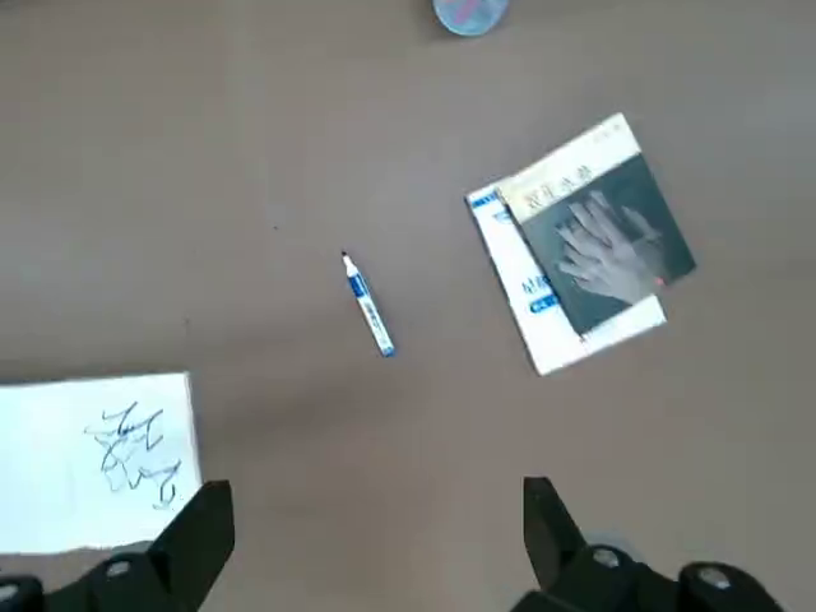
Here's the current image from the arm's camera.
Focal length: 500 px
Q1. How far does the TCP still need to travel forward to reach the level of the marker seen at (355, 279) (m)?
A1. 0.440

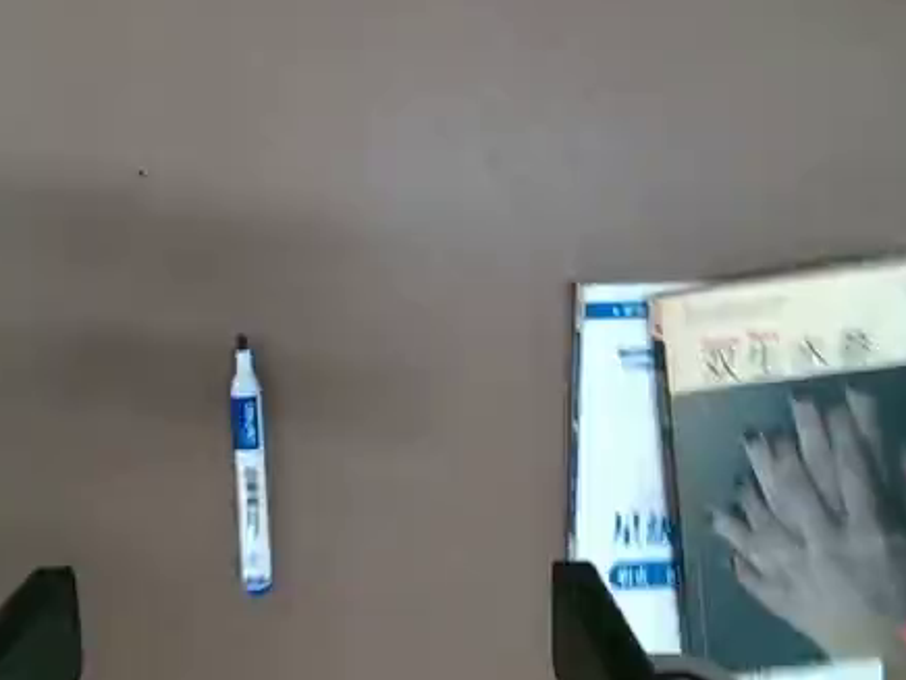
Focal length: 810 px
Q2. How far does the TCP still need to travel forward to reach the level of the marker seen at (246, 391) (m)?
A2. 0.251

